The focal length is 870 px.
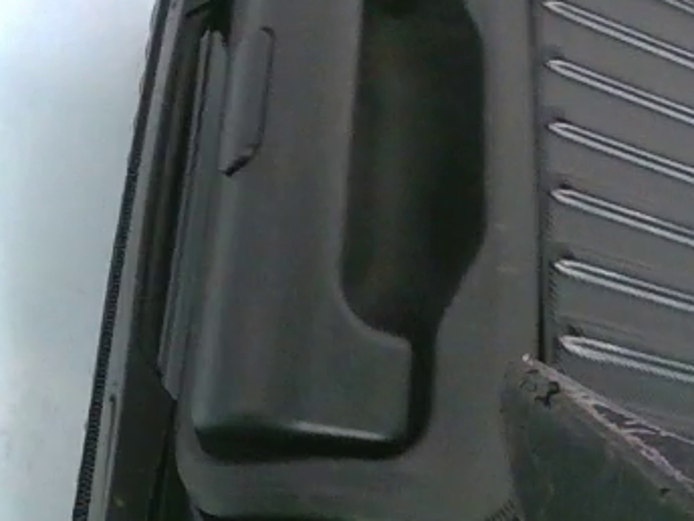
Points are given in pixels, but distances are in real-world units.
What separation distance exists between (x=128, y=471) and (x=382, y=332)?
68 millimetres

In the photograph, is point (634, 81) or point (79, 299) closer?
point (634, 81)

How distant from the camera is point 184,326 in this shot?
0.201 metres

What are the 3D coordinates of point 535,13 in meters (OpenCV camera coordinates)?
(0.051, -0.068, 0.246)

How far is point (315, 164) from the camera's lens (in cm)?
20.4

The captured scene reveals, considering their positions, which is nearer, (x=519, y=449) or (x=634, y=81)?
(x=519, y=449)

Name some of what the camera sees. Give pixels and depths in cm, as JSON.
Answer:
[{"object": "recessed handle", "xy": [352, 172], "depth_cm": 21.3}]

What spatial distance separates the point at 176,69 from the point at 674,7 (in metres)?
0.152

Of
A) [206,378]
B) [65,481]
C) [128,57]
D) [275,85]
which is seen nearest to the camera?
[206,378]

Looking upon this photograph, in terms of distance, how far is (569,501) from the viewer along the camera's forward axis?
0.120 meters

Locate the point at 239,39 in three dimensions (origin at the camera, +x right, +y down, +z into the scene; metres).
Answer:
(-0.029, -0.058, 0.227)

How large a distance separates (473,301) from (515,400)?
0.060 m

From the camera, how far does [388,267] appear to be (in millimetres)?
208

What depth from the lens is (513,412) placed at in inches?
5.72

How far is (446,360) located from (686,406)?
0.066 meters

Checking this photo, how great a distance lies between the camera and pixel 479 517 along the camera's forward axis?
0.590 ft

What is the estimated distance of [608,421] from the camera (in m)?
0.116

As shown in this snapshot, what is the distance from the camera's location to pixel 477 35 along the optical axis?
235 mm
